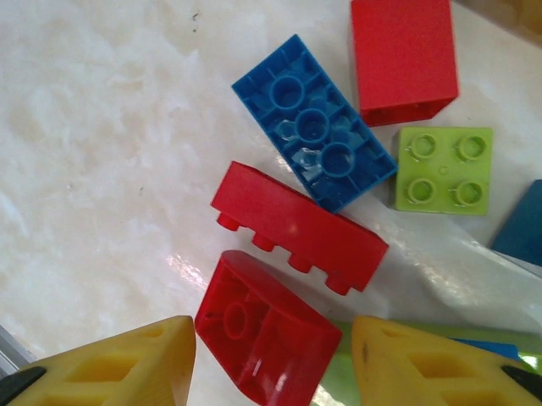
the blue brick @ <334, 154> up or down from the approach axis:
up
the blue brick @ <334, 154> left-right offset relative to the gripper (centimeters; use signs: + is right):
2.3
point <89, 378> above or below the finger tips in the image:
below
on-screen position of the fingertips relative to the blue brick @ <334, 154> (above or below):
below
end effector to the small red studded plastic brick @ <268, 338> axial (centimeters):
0.8
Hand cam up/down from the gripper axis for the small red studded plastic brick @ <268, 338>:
down
